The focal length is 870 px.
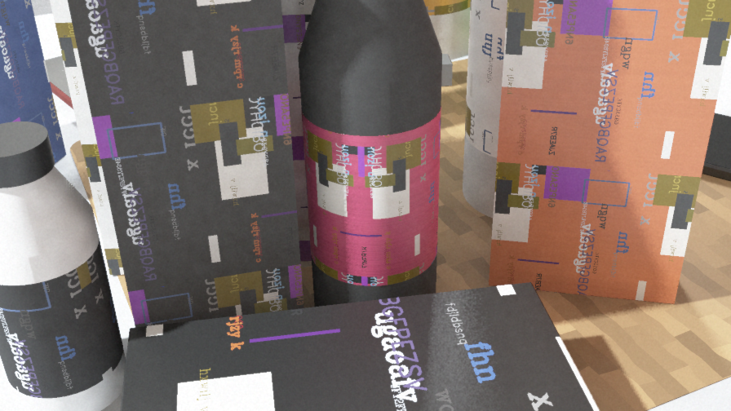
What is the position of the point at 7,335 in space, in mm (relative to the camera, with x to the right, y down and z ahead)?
(-145, 53, 353)

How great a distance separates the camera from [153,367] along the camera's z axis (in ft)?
1.140

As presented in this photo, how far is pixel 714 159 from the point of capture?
1.788 feet

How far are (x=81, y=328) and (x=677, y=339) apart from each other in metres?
0.271

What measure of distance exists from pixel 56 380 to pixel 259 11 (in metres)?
0.177

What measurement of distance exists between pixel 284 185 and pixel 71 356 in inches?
4.48

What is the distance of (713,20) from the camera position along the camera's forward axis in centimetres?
35.9

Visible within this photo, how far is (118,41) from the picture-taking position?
0.310 metres

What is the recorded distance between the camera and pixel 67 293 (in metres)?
0.347

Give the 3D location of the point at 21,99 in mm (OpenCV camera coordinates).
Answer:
(-211, -65, 535)

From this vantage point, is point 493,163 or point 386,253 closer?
point 386,253

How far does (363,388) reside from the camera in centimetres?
33.5

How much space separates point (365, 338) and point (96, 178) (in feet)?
0.552

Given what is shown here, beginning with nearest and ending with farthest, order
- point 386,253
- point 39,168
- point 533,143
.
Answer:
point 39,168, point 386,253, point 533,143

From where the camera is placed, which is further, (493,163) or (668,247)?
(493,163)

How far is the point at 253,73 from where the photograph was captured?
32.9 cm

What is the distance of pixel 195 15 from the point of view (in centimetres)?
31.2

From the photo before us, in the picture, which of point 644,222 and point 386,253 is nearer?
point 386,253

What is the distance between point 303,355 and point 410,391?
0.155 feet

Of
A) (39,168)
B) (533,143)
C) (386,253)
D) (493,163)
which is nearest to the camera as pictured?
(39,168)

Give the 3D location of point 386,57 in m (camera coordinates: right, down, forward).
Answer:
(0.008, -0.057, 0.336)

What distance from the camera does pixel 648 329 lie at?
420 millimetres

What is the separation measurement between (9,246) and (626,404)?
26.3 centimetres
